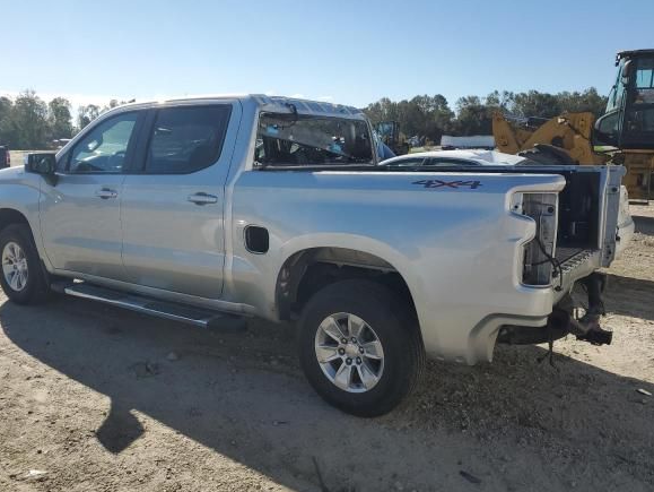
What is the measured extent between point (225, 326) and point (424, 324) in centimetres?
148

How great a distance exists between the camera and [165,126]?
4469 millimetres

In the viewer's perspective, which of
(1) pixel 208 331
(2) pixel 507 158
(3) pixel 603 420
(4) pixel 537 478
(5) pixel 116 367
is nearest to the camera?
(4) pixel 537 478

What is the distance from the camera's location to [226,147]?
401cm

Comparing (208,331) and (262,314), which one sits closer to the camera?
(262,314)

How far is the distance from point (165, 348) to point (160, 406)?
3.42 feet

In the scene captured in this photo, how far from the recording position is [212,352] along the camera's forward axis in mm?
4571

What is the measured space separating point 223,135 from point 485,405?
2655mm

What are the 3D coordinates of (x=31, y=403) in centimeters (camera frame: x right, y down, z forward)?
(-200, 106, 367)

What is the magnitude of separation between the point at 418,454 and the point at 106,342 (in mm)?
2991

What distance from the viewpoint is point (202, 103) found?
4264 millimetres

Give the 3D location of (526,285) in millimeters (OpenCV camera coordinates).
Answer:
(1040, 206, 2880)

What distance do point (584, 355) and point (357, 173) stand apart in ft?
8.59

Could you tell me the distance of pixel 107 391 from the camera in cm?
385

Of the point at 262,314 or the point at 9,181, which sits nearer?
the point at 262,314

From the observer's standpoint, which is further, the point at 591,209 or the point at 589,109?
the point at 589,109

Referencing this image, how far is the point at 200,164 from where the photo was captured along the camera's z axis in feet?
13.5

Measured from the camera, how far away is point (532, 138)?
45.6 feet

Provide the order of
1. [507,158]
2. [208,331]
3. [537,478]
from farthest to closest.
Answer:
1. [507,158]
2. [208,331]
3. [537,478]

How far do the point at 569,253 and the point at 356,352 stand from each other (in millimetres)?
1548

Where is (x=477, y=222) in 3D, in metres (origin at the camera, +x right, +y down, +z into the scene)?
(0.79, -0.12, 2.89)

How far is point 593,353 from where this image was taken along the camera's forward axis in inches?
180

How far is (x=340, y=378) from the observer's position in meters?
3.53
